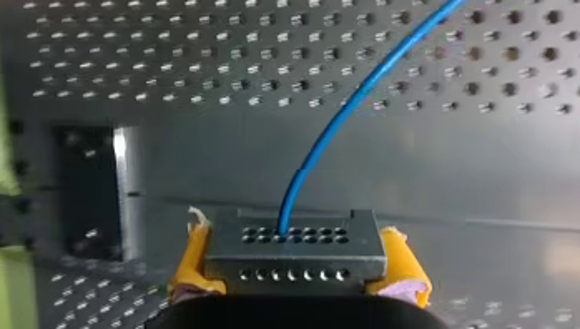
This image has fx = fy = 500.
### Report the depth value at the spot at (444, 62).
I'd say 29.2 centimeters.

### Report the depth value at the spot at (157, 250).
I'd say 35.8 centimeters.

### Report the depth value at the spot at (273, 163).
I'd say 32.7 centimeters.

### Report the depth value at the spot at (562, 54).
I'd say 27.8 centimeters.

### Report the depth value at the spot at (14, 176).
I'd say 37.2 centimeters.

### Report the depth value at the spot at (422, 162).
I'd say 30.5 centimeters.

